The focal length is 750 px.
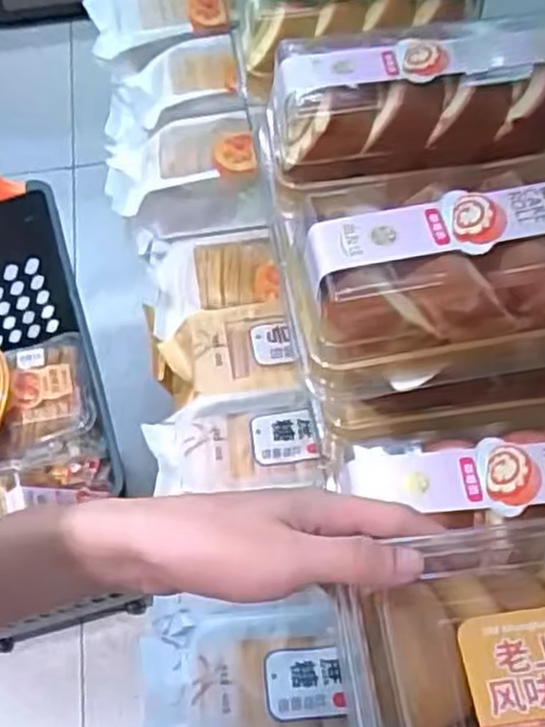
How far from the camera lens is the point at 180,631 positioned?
24.94 inches

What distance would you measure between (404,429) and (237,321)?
0.336 metres

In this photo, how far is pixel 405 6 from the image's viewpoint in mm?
641

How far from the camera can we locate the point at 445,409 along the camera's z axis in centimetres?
47.9

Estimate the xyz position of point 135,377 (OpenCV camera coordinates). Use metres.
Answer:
(-0.290, 0.034, 1.580)

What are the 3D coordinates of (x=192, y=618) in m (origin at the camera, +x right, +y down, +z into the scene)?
(-0.069, 0.218, 0.620)

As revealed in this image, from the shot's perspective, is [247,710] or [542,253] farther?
[247,710]

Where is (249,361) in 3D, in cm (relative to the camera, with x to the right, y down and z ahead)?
(-2.4, 0.0, 77.2)

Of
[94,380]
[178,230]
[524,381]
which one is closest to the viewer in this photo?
[524,381]

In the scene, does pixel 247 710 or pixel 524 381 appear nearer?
pixel 524 381

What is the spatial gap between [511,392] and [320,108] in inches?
8.23

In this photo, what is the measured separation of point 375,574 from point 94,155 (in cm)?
178.2

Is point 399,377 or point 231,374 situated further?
point 231,374

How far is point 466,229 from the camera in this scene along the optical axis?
0.406m

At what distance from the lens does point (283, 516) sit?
0.301 meters

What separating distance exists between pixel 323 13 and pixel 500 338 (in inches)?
14.04

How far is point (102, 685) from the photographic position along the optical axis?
4.032ft

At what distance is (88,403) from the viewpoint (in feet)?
3.644

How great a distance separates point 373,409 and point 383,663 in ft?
0.648

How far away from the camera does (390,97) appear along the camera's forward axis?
47.6 cm

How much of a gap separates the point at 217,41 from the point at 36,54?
1.385m

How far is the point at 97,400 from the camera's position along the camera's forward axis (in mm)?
1116

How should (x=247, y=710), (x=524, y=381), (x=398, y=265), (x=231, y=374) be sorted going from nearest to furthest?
(x=398, y=265), (x=524, y=381), (x=247, y=710), (x=231, y=374)
